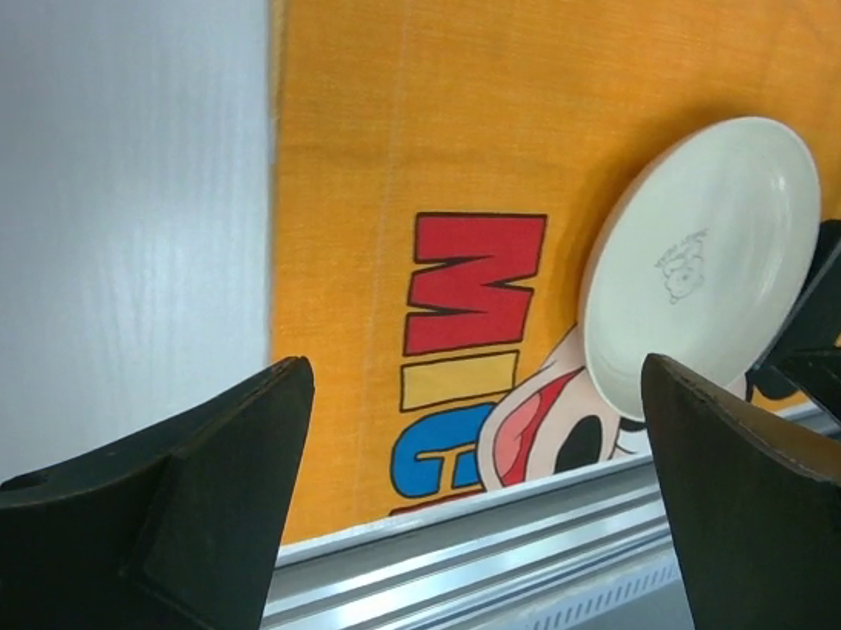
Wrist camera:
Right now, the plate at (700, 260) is 11.2 inches from the gripper tips.
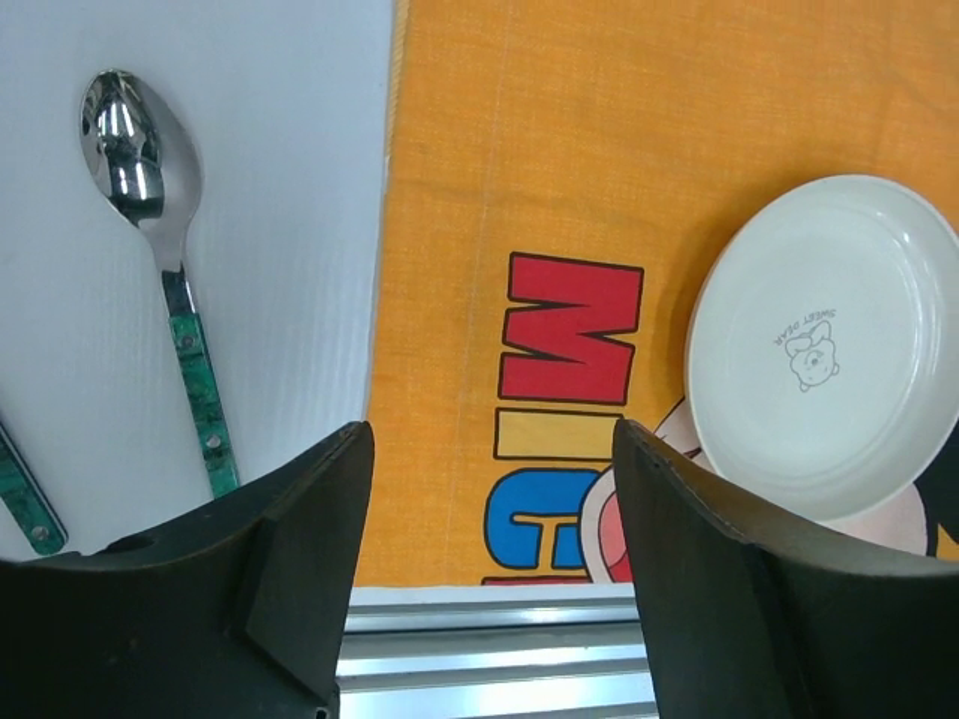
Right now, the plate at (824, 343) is 11.2 inches from the gripper tips.
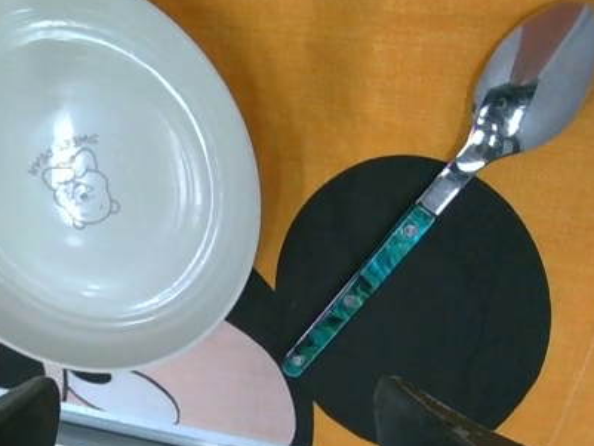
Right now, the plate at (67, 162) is 7.4 inches from the gripper tips.
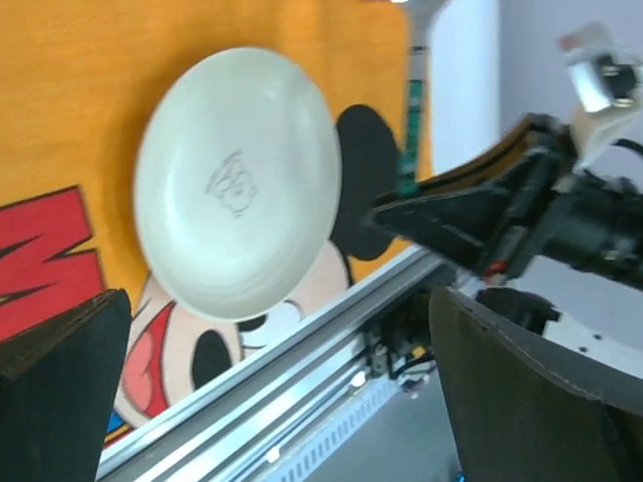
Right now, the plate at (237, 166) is 10.5 inches from the gripper tips.
